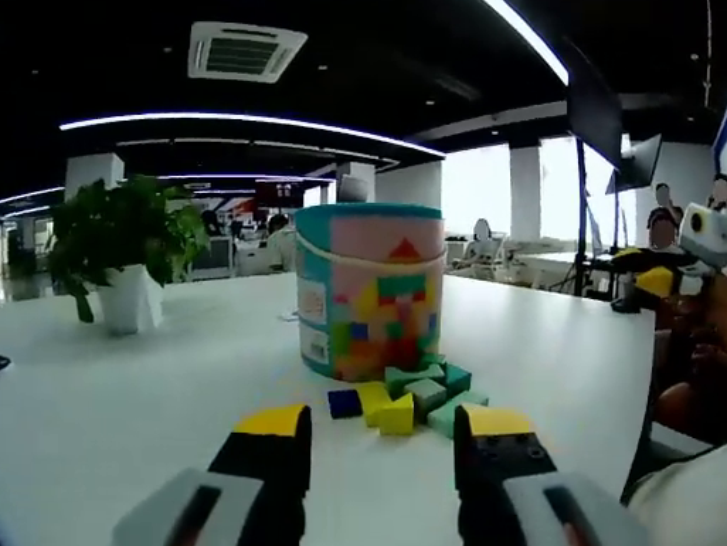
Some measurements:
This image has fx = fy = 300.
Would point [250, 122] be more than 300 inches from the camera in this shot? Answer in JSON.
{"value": false}
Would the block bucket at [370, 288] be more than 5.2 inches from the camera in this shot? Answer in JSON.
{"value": true}
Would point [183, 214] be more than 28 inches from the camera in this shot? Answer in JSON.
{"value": false}
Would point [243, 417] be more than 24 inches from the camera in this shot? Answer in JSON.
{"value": false}
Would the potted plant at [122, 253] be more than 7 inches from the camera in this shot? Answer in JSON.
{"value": true}
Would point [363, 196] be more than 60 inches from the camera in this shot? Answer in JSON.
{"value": true}
